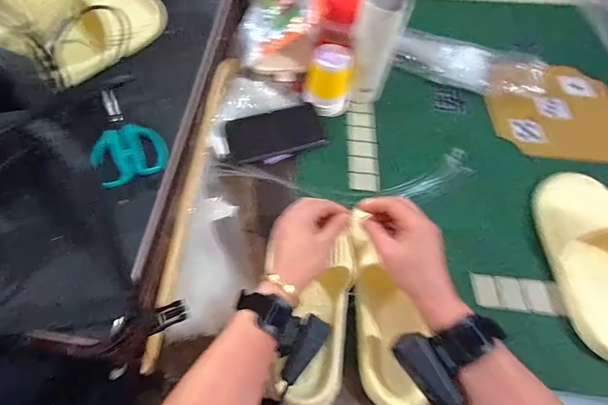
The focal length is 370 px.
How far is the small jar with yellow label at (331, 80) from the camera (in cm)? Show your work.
Endpoints: (335, 44), (321, 116)
True size ≈ 12.2 cm
Size in the image = sqrt((335 - 321)^2 + (116 - 44)^2) = 73 px
Distance = focal length * true size / size in the image = 370 * 12.2 / 73 = 61.8 cm
